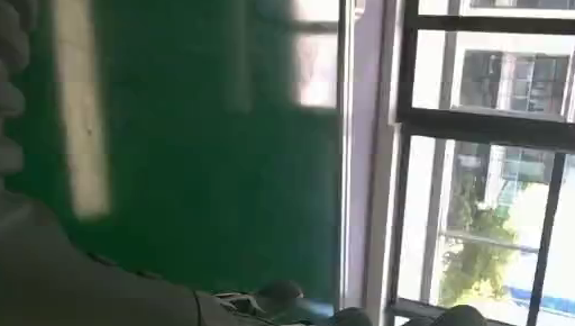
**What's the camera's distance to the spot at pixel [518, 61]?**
Around 8.4ft.

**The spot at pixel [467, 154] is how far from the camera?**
Around 9.1ft.

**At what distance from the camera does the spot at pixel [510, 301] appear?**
Around 8.8ft.

